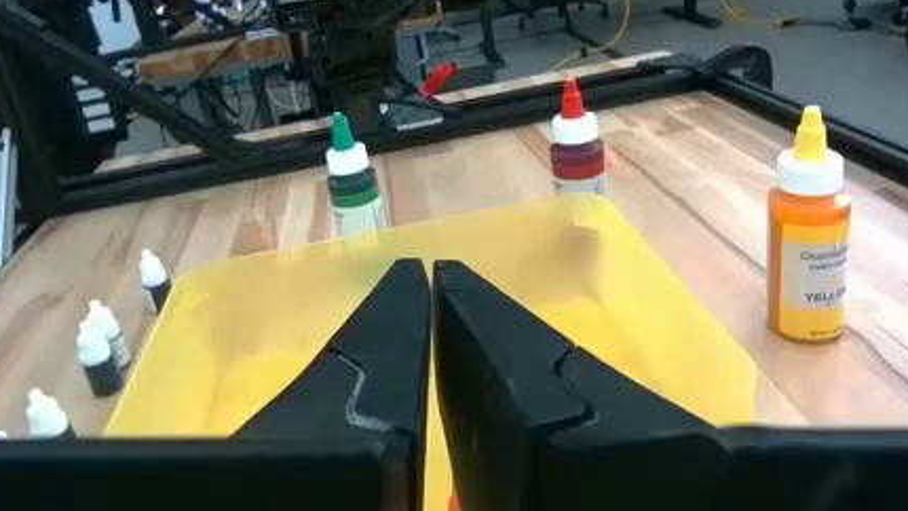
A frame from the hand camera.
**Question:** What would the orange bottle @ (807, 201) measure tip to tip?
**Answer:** 11.9 cm

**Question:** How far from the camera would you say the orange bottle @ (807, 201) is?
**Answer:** 32.1 cm

